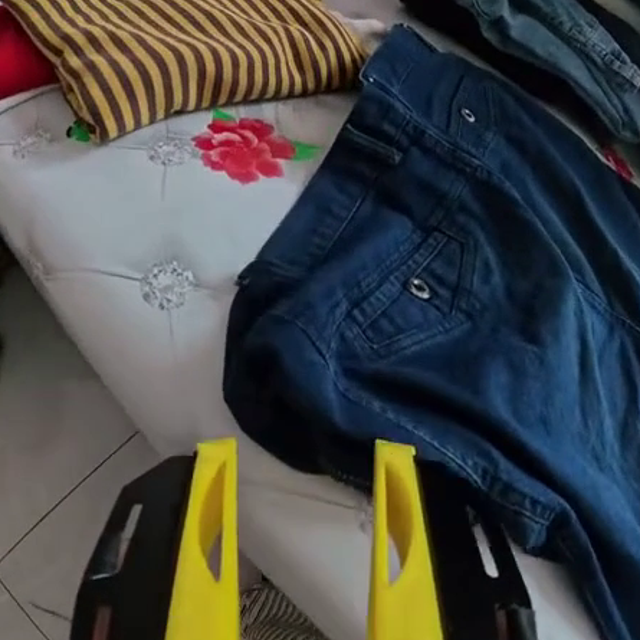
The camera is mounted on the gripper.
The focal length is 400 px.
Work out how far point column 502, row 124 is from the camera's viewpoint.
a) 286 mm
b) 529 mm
b)
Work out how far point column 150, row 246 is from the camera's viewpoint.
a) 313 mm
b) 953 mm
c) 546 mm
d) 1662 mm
a)
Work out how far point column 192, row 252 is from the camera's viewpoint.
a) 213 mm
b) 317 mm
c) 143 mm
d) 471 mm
b)
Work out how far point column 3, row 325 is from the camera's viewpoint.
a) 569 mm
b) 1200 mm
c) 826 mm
b)
